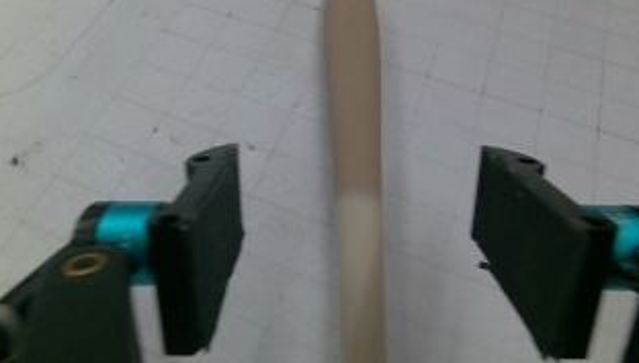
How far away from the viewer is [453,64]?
7.64 inches

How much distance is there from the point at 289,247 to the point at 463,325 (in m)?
0.06

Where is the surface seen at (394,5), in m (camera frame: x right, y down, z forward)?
(0.036, -0.084, 0.209)

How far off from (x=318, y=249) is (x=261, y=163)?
1.57 inches

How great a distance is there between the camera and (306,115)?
180 millimetres

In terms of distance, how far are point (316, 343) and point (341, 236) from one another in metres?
0.03

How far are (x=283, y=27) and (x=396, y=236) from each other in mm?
108

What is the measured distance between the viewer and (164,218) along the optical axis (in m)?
0.07

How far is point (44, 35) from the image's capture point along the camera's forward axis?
0.635ft

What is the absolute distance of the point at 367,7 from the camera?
18.7 cm

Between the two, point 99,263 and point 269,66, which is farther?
point 269,66

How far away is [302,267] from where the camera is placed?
0.15m

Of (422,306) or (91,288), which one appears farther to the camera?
(422,306)

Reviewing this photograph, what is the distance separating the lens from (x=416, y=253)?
15.7 centimetres

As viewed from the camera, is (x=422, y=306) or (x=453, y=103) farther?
(x=453, y=103)

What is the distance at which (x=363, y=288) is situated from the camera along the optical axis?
140mm

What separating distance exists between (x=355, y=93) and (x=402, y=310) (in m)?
0.08

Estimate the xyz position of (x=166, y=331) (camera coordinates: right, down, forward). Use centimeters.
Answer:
(-2.6, 2.5, 7.6)

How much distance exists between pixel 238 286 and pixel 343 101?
2.98 inches

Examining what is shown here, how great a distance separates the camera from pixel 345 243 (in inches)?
5.79

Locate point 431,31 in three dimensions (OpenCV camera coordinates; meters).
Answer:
(0.051, -0.069, 0.202)

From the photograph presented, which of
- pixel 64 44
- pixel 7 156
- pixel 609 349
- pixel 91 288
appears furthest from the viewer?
pixel 64 44

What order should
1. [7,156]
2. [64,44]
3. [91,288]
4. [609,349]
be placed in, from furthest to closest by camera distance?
[64,44] > [7,156] > [609,349] > [91,288]
